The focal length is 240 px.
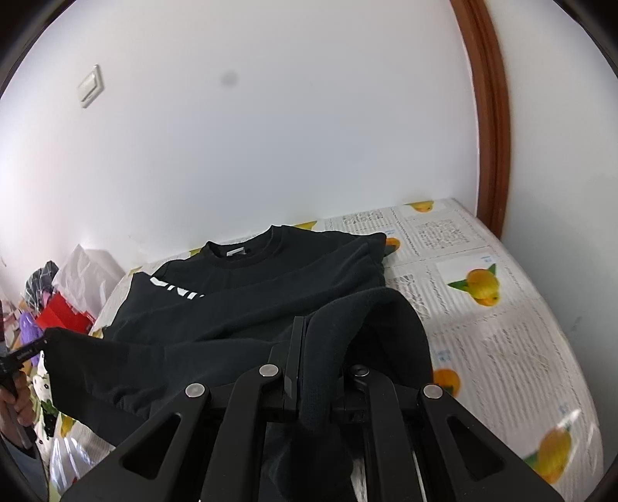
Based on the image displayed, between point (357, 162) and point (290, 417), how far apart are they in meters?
0.425

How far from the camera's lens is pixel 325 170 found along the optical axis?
1.370ft

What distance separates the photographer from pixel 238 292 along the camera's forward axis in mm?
344

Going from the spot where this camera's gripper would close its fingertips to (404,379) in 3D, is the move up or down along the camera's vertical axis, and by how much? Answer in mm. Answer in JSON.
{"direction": "down", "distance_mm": 28}

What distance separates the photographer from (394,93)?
0.322 metres

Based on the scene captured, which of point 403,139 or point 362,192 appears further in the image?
point 362,192

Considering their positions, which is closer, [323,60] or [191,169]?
[323,60]

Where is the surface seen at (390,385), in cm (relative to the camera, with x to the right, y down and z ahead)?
(2.7, 4.3, 7.2)

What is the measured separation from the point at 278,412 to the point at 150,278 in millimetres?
486

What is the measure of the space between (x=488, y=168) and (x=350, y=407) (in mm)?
521

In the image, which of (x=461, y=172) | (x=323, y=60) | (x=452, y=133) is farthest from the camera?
(x=461, y=172)

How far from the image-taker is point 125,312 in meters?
0.356

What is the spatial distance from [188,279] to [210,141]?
262 mm

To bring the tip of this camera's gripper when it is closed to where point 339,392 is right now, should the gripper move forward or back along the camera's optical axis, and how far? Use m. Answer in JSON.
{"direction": "back", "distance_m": 0.052}

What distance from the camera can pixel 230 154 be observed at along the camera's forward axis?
15.39 inches

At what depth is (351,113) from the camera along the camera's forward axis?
351mm

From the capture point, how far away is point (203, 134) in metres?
0.361

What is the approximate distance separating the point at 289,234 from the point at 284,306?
172mm

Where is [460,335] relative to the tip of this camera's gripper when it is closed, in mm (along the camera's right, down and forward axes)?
(162, 44, 89)

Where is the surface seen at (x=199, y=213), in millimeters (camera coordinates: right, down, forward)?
(-244, -106, 463)

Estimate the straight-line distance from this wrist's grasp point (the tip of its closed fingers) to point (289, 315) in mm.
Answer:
155

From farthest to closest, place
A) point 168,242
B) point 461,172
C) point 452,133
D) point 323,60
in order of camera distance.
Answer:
point 168,242
point 461,172
point 452,133
point 323,60

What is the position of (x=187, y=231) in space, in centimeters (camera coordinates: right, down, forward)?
(-28.6, -7.2, 48.8)

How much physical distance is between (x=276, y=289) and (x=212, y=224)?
25.4cm

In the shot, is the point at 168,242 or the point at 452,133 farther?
the point at 168,242

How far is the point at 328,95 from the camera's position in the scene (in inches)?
12.96

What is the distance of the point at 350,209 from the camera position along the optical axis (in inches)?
18.33
